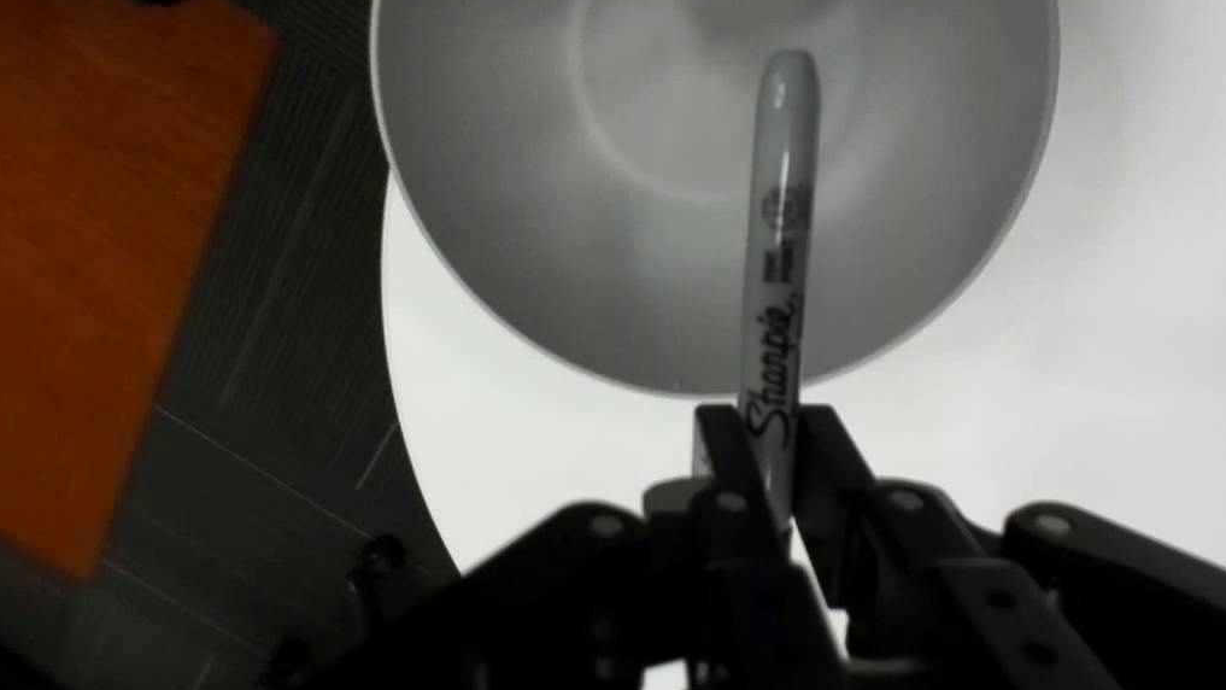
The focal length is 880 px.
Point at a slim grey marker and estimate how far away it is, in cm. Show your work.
Location: (782, 233)
Endpoints: (744, 291), (804, 296)
Apparent size = √((804 - 744)² + (296 - 291)²) = 60 px
Physical size ≈ 1.1 cm
Depth = focal length · physical size / apparent size = 880 · 1.1 / 60 = 16.1 cm
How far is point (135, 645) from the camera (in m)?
1.78
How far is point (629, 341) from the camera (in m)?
0.28
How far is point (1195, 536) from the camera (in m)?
0.33
